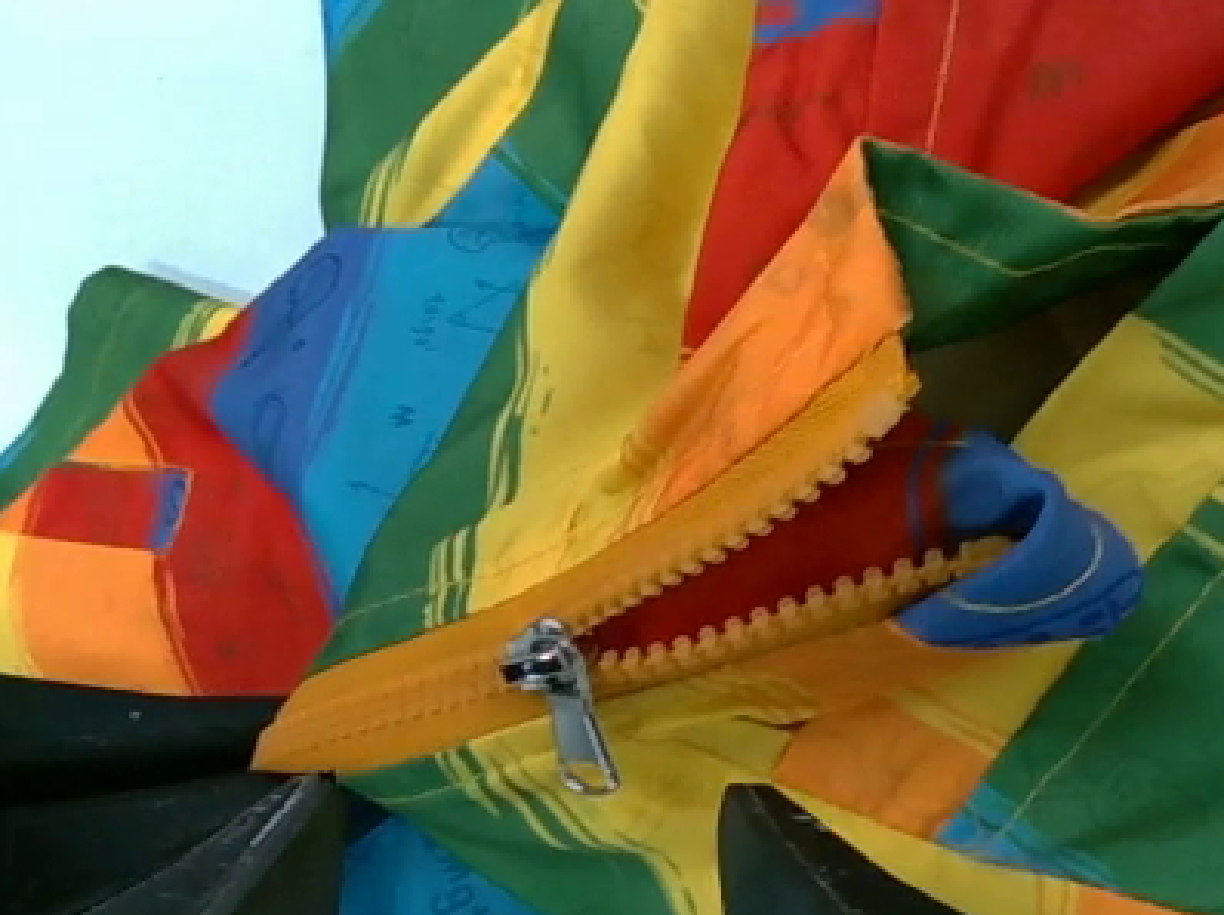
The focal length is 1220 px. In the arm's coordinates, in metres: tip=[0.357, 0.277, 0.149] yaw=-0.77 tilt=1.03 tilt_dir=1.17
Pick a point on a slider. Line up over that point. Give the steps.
Slider: at (559, 682)
Going straight down, the gripper lands at: (607, 797)
Gap right in the image ~ 0.001 m
Gap up in the image ~ 0.015 m
Image right, in the arm's axes = (cos(yaw), sin(yaw)) = (cos(-0.77), sin(-0.77)) = (0.718, -0.696)
Image up, in the arm's axes = (-sin(yaw), cos(yaw)) = (0.696, 0.718)
Move = gap right * image right + gap up * image up = 0.001 * (0.718, -0.696) + 0.015 * (0.696, 0.718) = (0.011, 0.010) m
New position = tip + move = (0.357, 0.277) + (0.011, 0.010) = (0.368, 0.287) m
Length of the move = sqrt(0.011**2 + 0.010**2) = 0.015 m
Lined up already (within 0.02 m)? 0.015 < 0.02, so yes
